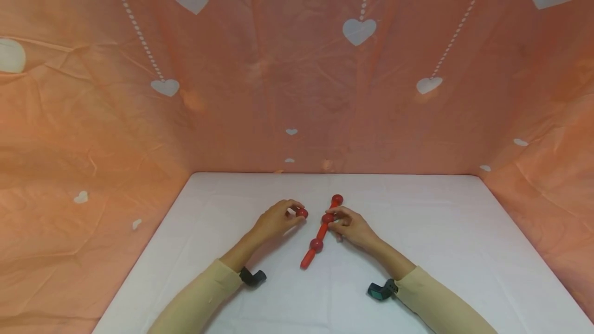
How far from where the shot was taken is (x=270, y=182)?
0.765 meters

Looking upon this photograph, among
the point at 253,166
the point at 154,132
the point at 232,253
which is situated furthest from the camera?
the point at 253,166

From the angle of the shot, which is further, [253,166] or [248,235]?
[253,166]

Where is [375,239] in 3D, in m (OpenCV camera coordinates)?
(0.174, 0.188, 0.506)

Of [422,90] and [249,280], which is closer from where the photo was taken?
[249,280]

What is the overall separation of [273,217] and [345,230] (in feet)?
0.600

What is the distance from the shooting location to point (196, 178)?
77.2 cm

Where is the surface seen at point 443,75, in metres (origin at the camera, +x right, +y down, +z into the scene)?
(0.324, -0.229, 0.497)

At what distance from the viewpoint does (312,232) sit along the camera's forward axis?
614 mm

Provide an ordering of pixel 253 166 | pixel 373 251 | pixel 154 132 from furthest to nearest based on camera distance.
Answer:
1. pixel 253 166
2. pixel 154 132
3. pixel 373 251

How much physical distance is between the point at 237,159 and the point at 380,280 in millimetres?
540

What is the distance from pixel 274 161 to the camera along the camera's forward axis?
72.1 cm

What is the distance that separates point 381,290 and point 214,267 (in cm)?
34.6

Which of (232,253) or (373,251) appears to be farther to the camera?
(373,251)

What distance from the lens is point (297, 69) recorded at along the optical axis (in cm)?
45.5

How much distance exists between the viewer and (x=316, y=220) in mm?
638

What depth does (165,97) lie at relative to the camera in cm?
52.3

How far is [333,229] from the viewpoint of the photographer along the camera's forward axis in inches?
22.77

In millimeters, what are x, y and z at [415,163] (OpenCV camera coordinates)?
(384, -9, 733)

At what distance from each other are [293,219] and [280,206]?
0.161 ft

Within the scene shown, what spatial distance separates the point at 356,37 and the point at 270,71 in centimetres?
18.1

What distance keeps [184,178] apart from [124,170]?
0.701 ft

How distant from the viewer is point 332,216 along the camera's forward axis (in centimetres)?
61.9
